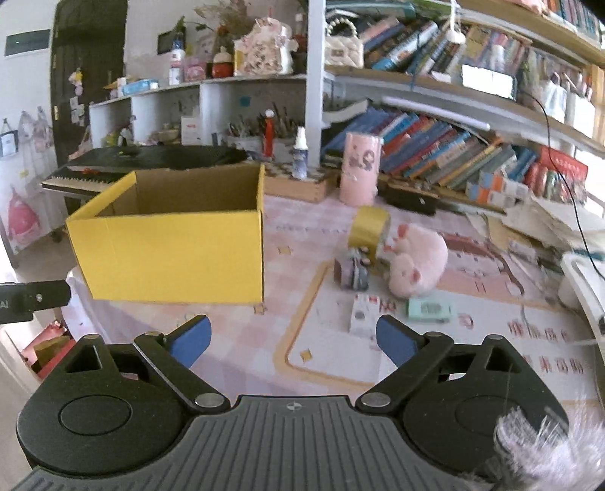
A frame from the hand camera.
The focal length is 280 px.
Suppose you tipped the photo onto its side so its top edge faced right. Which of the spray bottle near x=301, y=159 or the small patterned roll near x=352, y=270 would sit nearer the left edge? The small patterned roll
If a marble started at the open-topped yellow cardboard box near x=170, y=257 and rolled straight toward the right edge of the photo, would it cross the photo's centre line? Yes
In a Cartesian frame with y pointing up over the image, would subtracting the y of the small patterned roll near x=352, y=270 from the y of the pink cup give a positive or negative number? Positive
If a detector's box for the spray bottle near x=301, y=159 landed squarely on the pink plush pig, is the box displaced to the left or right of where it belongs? Right
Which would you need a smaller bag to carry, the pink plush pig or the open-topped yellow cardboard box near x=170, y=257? The pink plush pig
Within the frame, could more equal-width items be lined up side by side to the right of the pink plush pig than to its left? No
